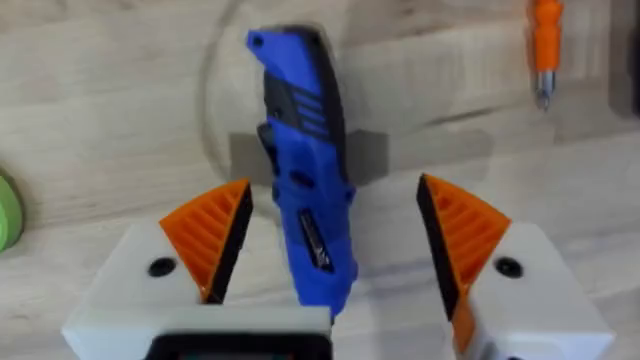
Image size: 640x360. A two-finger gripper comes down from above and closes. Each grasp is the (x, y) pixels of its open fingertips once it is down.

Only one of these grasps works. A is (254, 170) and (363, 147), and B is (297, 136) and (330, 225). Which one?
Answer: A

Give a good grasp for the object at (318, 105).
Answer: [[258, 184], [367, 167]]

